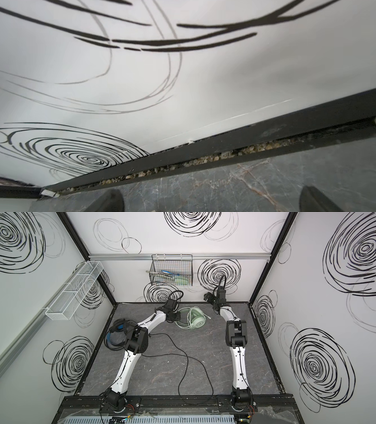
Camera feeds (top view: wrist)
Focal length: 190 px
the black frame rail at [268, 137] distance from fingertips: 12.8 centimetres
